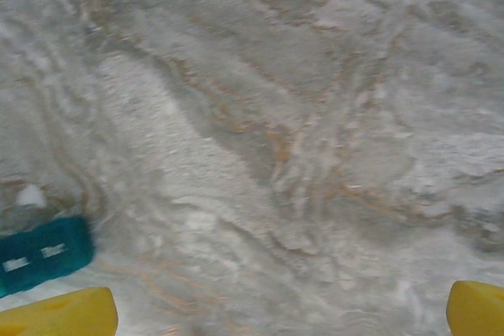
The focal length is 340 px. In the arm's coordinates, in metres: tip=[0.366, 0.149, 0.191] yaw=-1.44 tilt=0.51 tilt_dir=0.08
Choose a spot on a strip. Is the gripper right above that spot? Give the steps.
Strip: at (43, 256)
Going straight down, the gripper lands at: (274, 234)
Gap right in the image ~ -0.165 m
Gap up in the image ~ -0.010 m
Image right, in the arm's axes = (cos(yaw), sin(yaw)) = (cos(-1.44), sin(-1.44)) = (0.130, -0.991)
Image up, in the arm's axes = (-sin(yaw), cos(yaw)) = (0.991, 0.130)
Move = gap right * image right + gap up * image up = -0.165 * (0.130, -0.991) + (-0.010) * (0.991, 0.130) = (-0.031, 0.162) m
Goal = tip + move = (0.366, 0.149) + (-0.031, 0.162) = (0.335, 0.311) m
Distance to move = sqrt((-0.031)**2 + 0.162**2) = 0.165 m
Lined up (within 0.02 m)? 0.165 >= 0.02, so no
